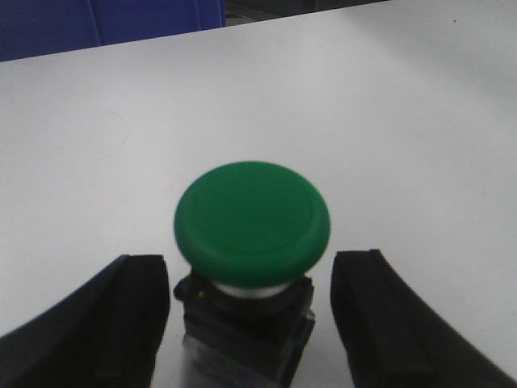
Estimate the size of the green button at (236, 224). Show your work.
Real size ≈ 3.7 cm
Edge pixels: (174, 224), (329, 224)
Size in the image = 329 − 174 = 155 px
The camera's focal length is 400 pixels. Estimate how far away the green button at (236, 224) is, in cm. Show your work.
Depth = focal length × real size ÷ size in the image = 400 × 3.7 ÷ 155 = 9.5 cm
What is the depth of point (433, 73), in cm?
30.5
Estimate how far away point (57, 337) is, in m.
0.070
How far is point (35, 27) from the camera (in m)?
0.365
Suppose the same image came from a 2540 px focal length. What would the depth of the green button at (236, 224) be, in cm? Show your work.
Depth = focal length × real size ÷ size in the image = 2540 × 3.7 ÷ 155 = 60.6 cm
